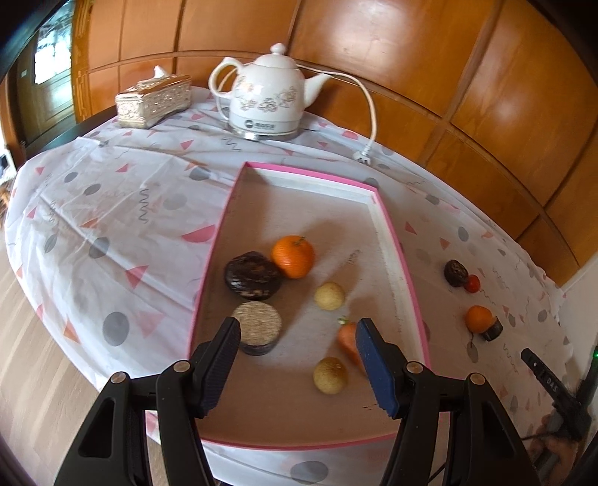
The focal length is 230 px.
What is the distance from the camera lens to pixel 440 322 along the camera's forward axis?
0.232 m

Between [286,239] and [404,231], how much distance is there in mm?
207

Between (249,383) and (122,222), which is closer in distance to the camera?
(249,383)

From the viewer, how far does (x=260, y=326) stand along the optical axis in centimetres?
15.5

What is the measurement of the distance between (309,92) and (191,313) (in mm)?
418

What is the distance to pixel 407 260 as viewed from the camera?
27.7cm

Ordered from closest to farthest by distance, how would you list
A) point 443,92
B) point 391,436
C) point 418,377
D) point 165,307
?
point 418,377, point 391,436, point 165,307, point 443,92

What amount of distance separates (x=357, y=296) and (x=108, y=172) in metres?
0.410

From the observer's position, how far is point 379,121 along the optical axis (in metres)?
0.421

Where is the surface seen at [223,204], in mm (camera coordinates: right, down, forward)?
(-89, -68, 262)

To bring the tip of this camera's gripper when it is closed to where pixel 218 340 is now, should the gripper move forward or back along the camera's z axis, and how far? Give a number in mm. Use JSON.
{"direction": "back", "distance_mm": 41}

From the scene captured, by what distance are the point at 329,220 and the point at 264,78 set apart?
0.933ft

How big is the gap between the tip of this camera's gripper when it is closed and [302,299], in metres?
0.075

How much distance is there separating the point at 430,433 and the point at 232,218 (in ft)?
0.813

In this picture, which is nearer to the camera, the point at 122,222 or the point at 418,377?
the point at 418,377

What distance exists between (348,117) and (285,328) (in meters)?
0.478

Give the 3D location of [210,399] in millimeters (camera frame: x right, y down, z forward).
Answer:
(-30, 49, 66)

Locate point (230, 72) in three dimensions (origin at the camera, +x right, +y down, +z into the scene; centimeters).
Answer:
(-15.5, -43.6, 38.2)

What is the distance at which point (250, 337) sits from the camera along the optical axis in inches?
5.82

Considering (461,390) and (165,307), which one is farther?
(165,307)

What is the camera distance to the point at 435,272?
0.930 feet

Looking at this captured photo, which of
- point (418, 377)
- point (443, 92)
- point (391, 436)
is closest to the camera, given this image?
point (418, 377)

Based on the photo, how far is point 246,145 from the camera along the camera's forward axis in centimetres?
34.7

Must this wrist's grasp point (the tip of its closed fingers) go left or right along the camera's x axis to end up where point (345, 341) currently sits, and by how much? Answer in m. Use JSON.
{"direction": "right", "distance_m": 0.039}

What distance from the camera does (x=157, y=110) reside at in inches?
14.27

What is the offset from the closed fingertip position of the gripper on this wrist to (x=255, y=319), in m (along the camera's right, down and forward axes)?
(-0.029, 0.007, 0.027)

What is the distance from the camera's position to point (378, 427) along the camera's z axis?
14.4cm
